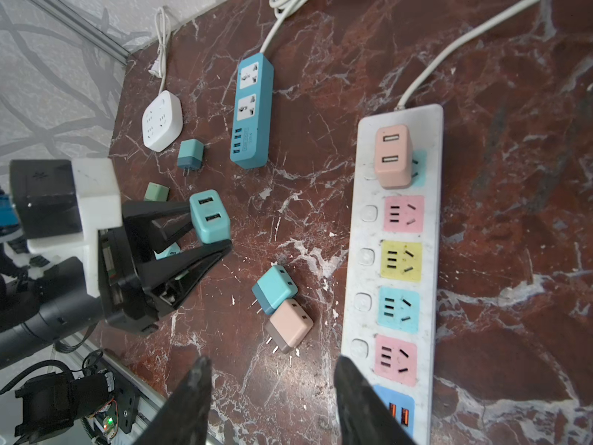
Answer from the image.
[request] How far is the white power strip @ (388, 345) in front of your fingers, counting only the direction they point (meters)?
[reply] 0.097m
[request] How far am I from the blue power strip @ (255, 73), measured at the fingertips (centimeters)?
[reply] 39.2cm
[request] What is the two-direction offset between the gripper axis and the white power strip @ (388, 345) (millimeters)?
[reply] Right: 113mm / down: 111mm
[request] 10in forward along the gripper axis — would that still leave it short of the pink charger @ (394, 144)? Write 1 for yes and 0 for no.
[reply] 0
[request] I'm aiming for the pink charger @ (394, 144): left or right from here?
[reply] Right
